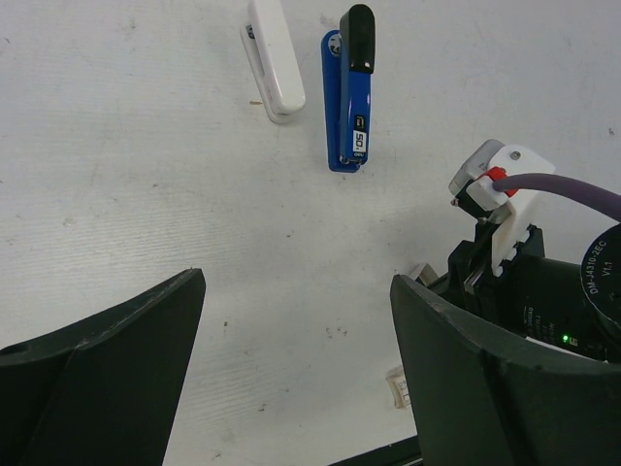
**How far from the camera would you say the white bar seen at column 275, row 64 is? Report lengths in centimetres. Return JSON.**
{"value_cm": 33.1}

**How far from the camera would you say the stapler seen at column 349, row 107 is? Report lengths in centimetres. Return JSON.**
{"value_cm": 35.1}

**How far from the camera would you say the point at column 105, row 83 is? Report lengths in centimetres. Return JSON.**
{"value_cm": 32.1}

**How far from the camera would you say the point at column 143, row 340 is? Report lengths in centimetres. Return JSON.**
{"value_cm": 9.7}

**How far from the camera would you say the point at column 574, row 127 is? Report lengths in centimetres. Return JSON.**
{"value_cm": 52.3}

